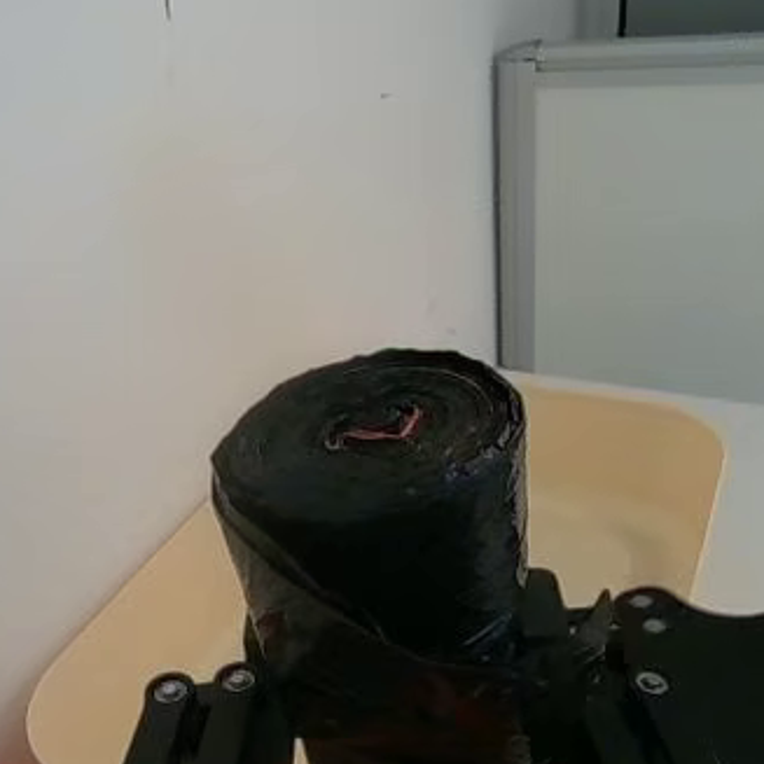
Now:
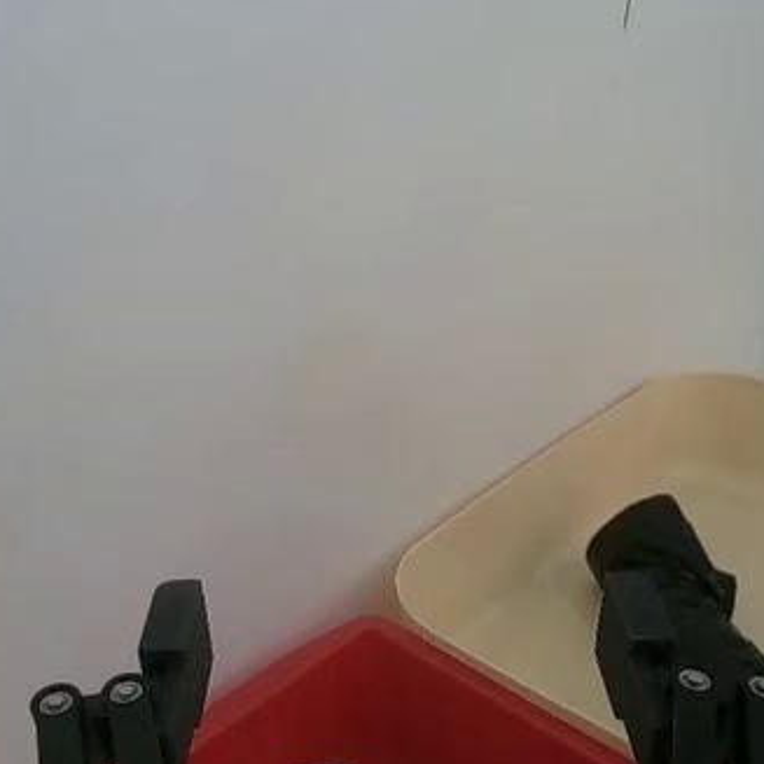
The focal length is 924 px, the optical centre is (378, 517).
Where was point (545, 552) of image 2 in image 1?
[232, 612]
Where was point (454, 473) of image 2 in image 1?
[86, 566]
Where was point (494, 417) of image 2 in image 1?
[122, 489]
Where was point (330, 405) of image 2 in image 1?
out of view
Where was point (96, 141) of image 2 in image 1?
out of view
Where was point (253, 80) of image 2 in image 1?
out of view
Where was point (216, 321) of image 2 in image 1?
out of view
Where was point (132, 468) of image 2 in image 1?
out of view
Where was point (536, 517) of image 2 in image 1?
[210, 580]
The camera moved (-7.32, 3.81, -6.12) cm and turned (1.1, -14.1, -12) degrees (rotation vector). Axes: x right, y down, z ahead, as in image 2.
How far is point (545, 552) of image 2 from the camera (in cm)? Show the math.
In image 1: (232, 612)
Lens distortion: small
With the camera's turn undone = (232, 612) rotated by (-1.1, 14.1, 12) degrees = (441, 620)
Shift in x = 441 - 545 = -104 px
Pixels from centre = 441 - 378 = 63 px
Depth = (focal length × move right - pixels from centre × move ahead) / shift = (924 × (-7.32) - 63 × (-6.12)) / (-104) = (-6763.68 - (-385.56)) / (-104) = -6378.12 / (-104) = 61.3 cm
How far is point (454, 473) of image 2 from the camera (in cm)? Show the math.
In image 1: (86, 566)
Lens distortion: small
With the camera's turn undone = (86, 566) rotated by (-1.1, 14.1, 12) degrees = (315, 545)
Shift in x = 315 - 454 = -139 px
Pixels from centre = 315 - 378 = -63 px
Depth = (focal length × move right - pixels from centre × move ahead) / shift = (924 × (-7.32) - (-63) × (-6.12)) / (-139) = (-6763.68 - 385.56) / (-139) = -7149.24 / (-139) = 51.4 cm
